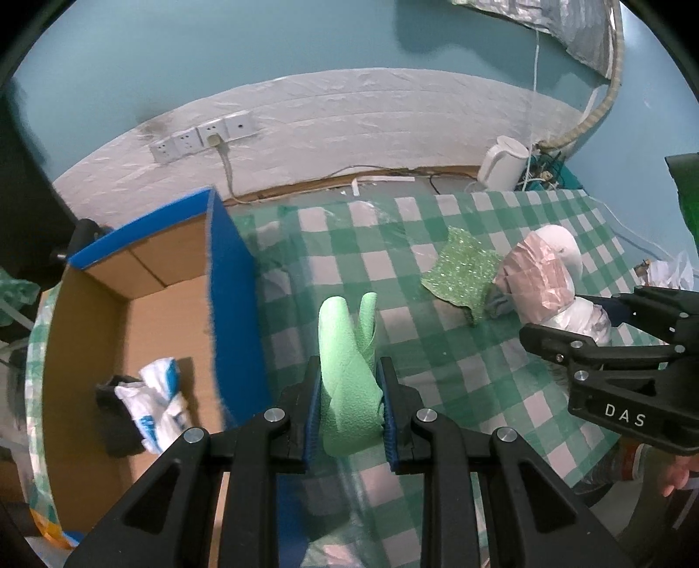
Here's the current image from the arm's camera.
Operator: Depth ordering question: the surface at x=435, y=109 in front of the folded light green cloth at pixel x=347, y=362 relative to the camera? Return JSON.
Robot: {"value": false}
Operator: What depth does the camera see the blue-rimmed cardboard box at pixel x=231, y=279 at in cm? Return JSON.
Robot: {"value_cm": 19.1}
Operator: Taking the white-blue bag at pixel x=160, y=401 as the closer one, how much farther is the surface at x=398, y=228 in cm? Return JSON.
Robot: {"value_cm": 12.2}
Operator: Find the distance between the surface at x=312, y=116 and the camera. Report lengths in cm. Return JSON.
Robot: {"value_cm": 63.5}
